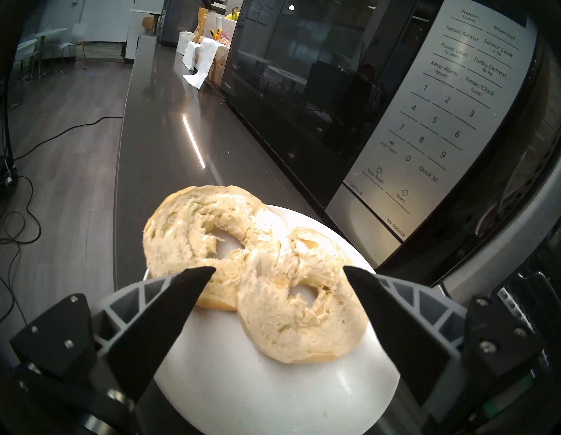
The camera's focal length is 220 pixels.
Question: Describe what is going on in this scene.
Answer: Two bagel halves lie cut side up on a white plate, with the dark jaws of a gripper on either side. A microwave with a silver keypad stands on a long dark counter beside them. Paper towels and other items sit farther down the counter, and cables run across the floor on the left.

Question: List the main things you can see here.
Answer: Bagel halves, plate, microwave, counter, gripper jaws, paper towels, cables

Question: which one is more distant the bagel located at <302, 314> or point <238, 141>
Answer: Point <238, 141>.

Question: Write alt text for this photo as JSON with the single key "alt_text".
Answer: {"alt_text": "Two bagel halves on a white plate between gripper jaws, next to a microwave on a dark counter"}

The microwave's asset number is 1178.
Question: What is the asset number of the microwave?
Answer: 1178

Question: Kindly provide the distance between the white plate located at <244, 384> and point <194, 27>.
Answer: 142.9 centimeters.

